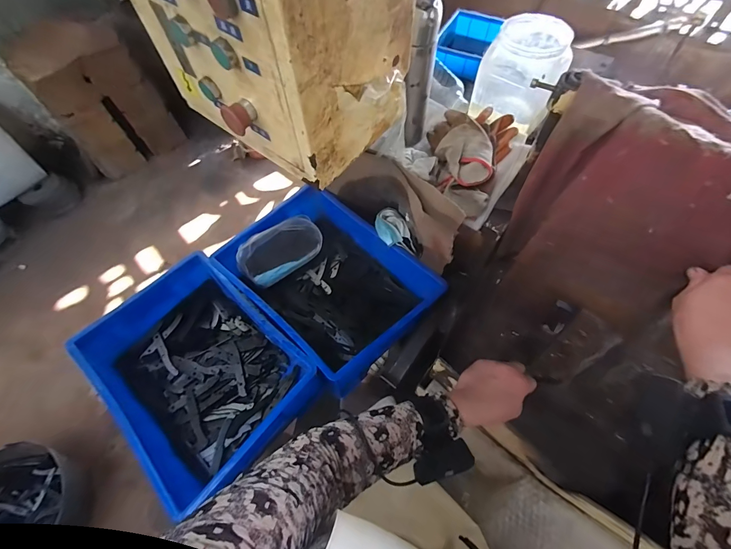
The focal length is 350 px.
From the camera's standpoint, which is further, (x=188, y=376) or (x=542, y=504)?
(x=188, y=376)

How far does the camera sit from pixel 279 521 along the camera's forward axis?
278 millimetres

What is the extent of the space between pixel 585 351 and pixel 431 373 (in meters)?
0.260

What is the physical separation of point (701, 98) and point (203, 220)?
70.65 inches

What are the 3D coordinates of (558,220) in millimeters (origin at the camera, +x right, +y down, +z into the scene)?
(283, -79, 515)

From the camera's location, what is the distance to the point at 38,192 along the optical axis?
5.338ft

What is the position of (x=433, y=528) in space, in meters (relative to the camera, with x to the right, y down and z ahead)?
(0.106, 0.398, 0.549)

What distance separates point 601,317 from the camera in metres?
0.545

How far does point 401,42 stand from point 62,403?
5.811ft

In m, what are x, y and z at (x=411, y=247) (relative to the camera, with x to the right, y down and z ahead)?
(0.099, -0.058, 0.756)

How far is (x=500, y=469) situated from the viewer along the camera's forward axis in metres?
0.585

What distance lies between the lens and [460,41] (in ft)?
2.949

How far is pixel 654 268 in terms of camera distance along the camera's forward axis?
452mm

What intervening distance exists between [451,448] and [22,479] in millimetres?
1425

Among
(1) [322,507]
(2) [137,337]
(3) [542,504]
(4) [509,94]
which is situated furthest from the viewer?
(2) [137,337]

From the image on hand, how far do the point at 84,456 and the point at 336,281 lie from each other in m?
1.351

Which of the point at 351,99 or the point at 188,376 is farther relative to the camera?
the point at 188,376

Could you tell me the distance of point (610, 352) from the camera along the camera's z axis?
55.3cm

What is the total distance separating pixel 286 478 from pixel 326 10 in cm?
42.3

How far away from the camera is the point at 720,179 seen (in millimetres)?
415

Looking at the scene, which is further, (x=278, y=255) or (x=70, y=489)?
(x=70, y=489)

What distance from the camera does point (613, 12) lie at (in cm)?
183.3

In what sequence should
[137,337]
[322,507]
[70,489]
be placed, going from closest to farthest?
[322,507] → [137,337] → [70,489]
